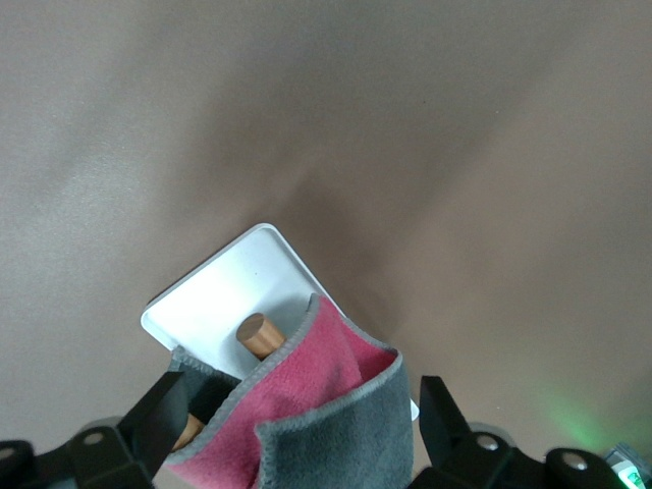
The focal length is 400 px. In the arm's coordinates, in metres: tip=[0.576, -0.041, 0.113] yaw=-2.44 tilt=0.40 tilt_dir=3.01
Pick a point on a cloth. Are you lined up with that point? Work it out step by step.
Cloth: at (306, 408)
Where the gripper would land: (303, 396)
Error right in the image ≈ 0.000 m
Error up in the image ≈ -0.006 m
Image right, in the arm's axes = (cos(yaw), sin(yaw)) = (cos(-2.44), sin(-2.44)) = (-0.764, -0.645)
Image up, in the arm's axes = (-sin(yaw), cos(yaw)) = (0.645, -0.764)
Move = error right × image right + error up × image up = 0.000 × (-0.764, -0.645) + (-0.006) × (0.645, -0.764) = (-0.004, 0.005) m
Target = tip + move = (0.576, -0.041) + (-0.004, 0.005) = (0.572, -0.036) m
Length of the move = √((-0.004)² + 0.005²) = 0.006 m
Lined up (within 0.02 m)? 0.006 < 0.02, so yes
